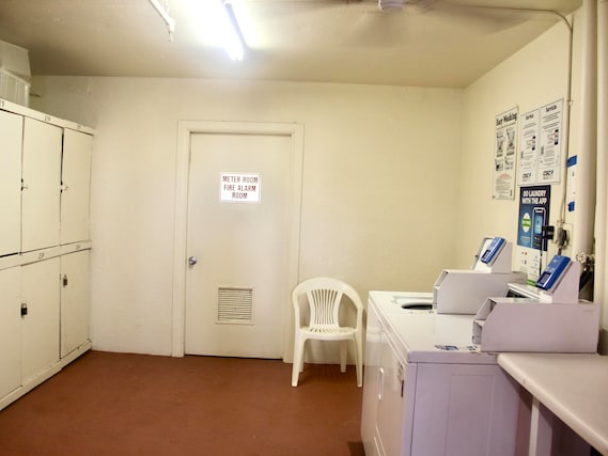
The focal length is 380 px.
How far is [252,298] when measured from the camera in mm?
3342

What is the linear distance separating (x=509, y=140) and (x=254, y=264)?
7.01 feet

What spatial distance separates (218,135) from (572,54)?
8.16 ft

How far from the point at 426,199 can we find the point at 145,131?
2499 mm

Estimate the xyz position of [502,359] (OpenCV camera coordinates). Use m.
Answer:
(0.71, 0.47, 1.39)

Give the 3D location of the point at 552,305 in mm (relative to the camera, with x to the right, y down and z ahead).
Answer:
(954, 299, 1494)

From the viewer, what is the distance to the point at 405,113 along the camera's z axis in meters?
3.24

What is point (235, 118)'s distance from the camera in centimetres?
324

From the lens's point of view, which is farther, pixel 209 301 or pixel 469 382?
pixel 209 301

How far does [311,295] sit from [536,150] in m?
1.90

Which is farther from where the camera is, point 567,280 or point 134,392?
point 134,392

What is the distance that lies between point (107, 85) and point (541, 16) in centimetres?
317

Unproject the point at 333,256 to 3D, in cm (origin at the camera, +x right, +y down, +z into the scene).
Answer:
(26, 25, 329)

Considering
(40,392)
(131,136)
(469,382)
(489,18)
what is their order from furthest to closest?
(131,136), (40,392), (489,18), (469,382)

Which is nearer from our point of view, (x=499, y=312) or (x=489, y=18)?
(x=499, y=312)

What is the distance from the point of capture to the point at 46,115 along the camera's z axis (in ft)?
8.61

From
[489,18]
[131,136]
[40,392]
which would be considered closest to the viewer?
[489,18]

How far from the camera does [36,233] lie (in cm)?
261

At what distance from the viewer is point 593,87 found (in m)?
1.70

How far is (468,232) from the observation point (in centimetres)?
307

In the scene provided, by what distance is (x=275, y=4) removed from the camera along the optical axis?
1.94 m

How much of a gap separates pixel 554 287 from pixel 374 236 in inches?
71.7

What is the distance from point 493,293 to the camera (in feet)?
6.41
